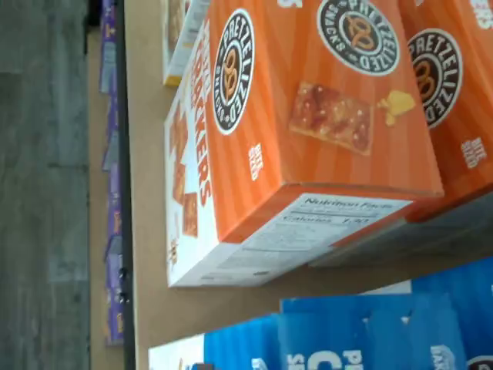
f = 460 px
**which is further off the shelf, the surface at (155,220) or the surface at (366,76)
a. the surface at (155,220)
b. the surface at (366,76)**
b

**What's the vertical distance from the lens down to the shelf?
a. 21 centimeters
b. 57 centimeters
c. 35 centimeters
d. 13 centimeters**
c

